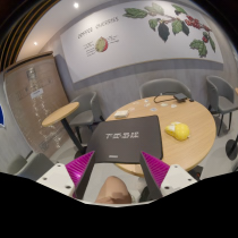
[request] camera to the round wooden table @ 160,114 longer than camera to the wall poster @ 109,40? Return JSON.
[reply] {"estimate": false}
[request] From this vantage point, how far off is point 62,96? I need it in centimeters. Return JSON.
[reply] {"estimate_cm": 181.7}
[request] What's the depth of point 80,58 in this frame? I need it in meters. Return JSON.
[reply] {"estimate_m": 1.372}
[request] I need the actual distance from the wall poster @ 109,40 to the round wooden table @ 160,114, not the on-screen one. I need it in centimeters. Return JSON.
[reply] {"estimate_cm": 135.6}
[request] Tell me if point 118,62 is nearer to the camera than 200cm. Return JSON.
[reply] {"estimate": true}
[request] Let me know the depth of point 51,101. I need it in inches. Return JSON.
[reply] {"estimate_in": 61.7}
